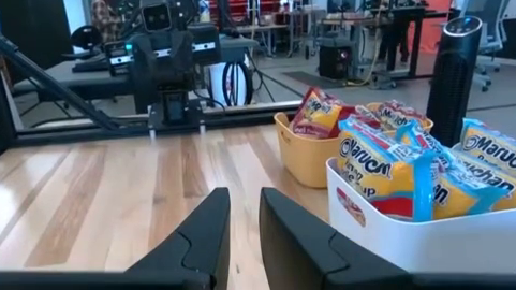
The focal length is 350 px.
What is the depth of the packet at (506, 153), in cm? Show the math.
Actual span ≈ 2.4 cm
Opposite edges: (500, 167), (513, 139)
Apparent span = √((513 − 500)² + (167 − 139)²) = 31 px
Distance = focal length × actual span / apparent span = 350 × 2.4 / 31 = 27.1 cm
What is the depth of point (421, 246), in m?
0.267
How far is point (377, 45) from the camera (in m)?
4.347
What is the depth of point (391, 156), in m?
0.298
